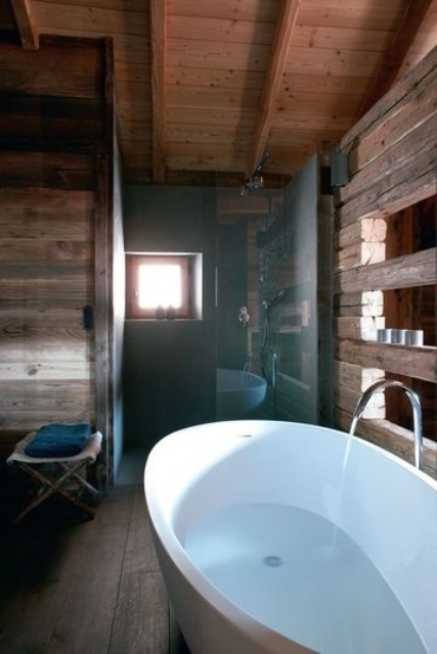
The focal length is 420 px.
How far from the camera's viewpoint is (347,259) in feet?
8.75

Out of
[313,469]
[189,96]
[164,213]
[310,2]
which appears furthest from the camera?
[164,213]

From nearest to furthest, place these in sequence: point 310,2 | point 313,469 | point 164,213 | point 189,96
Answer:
point 313,469 < point 310,2 < point 189,96 < point 164,213

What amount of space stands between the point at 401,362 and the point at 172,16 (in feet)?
8.38

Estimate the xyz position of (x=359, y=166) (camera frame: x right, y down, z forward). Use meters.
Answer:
(0.86, -0.98, 2.54)

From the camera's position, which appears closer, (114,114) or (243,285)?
(114,114)

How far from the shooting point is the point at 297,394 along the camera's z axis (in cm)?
321

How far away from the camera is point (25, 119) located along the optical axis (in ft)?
9.01

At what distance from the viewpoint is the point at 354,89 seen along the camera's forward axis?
320cm

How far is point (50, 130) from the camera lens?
276 centimetres

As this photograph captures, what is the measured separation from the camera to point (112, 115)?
2775 mm

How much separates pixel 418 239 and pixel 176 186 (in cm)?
219

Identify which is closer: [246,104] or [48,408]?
[48,408]

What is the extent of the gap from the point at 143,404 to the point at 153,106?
8.04ft

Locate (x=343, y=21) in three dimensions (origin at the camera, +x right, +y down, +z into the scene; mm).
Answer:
(821, -2008, 2748)

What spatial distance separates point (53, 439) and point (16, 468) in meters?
0.60

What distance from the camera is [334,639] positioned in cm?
137

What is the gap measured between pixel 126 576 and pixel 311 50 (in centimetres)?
340

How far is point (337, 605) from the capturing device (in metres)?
1.53

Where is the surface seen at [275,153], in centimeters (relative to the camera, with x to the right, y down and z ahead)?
(52, -157, 378)

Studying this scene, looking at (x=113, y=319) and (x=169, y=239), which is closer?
(x=113, y=319)

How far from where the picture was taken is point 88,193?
278 cm

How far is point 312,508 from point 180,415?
186 cm
